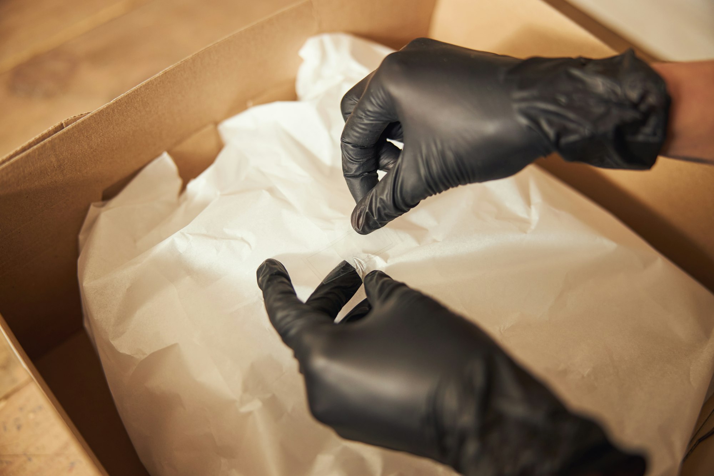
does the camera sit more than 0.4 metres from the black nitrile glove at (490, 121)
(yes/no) No
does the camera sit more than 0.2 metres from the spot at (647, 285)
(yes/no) Yes
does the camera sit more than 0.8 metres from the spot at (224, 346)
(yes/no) No
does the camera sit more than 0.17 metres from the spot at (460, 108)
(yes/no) Yes
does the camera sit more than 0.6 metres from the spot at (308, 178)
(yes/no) No
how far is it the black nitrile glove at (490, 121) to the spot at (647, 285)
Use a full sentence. The vector from the black nitrile glove at (490, 121) to the spot at (647, 285) has a length of 0.195 metres.
